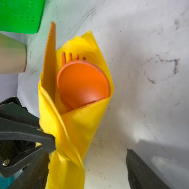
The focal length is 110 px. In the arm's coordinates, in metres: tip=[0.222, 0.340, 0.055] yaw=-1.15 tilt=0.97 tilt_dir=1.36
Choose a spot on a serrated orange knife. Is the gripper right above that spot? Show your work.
Serrated orange knife: at (51, 58)
Where the gripper would land: (84, 155)
Gap right in the picture: about -0.005 m
Gap up in the picture: about 0.075 m
Picture right, in the arm's axes = (cos(yaw), sin(yaw)) = (cos(-1.15), sin(-1.15)) = (0.408, -0.913)
Picture up, in the arm's axes = (-sin(yaw), cos(yaw)) = (0.913, 0.408)
Move = gap right * picture right + gap up * picture up = -0.005 * (0.408, -0.913) + 0.075 * (0.913, 0.408) = (0.066, 0.035) m
Target = tip + move = (0.222, 0.340) + (0.066, 0.035) = (0.288, 0.375) m
Distance to move = sqrt(0.066^2 + 0.035^2) = 0.075 m
Lined up (within 0.02 m)? 0.075 >= 0.02, so no
